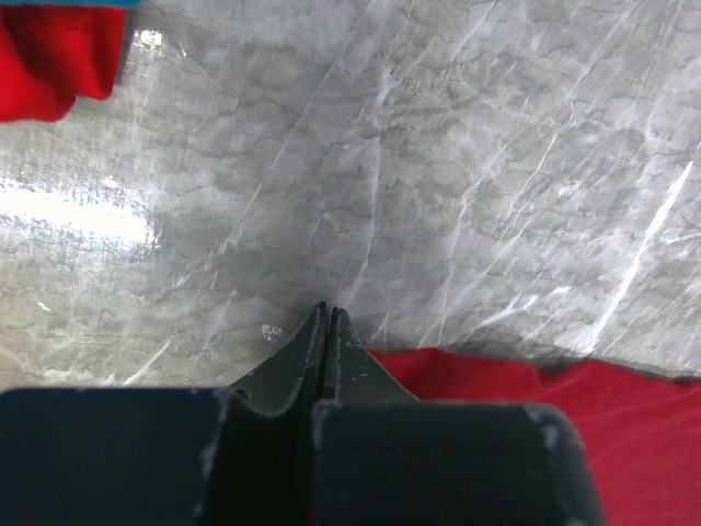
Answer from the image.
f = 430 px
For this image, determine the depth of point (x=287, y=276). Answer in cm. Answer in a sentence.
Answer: In this image, the depth of point (x=287, y=276) is roughly 14.3 centimetres.
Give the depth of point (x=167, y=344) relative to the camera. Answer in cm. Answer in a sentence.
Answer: The depth of point (x=167, y=344) is 14.3 centimetres.
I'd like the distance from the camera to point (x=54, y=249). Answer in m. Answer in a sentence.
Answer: Point (x=54, y=249) sits 0.121 metres from the camera.
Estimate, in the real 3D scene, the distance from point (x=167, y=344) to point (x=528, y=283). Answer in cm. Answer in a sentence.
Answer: Point (x=528, y=283) lies at a distance from point (x=167, y=344) of about 13.7 centimetres.
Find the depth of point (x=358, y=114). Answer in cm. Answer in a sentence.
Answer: Along the camera's viewing axis, point (x=358, y=114) is 12.6 centimetres out.
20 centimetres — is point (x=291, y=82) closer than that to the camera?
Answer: Yep
